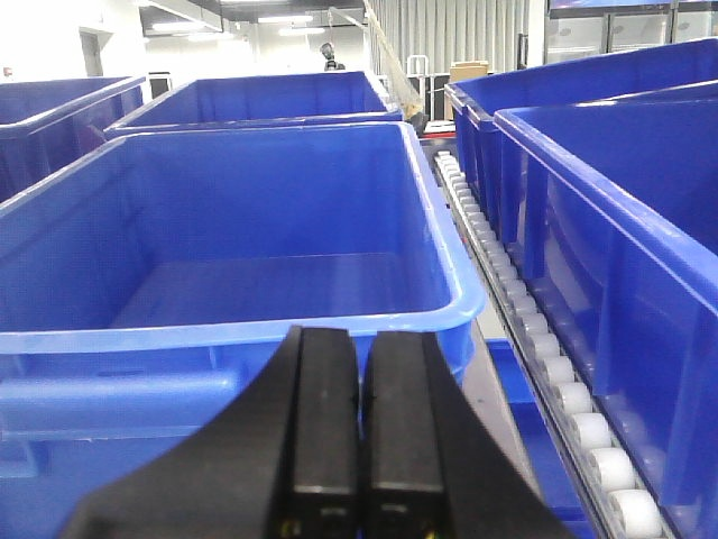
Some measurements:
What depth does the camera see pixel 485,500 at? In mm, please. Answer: 70 mm
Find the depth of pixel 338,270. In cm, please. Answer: 63.1 cm
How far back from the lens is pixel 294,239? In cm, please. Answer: 65.9 cm
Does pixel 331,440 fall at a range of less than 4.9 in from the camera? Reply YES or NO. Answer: YES
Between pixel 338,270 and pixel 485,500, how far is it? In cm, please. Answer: 56.2 cm
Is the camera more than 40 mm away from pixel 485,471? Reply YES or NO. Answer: YES
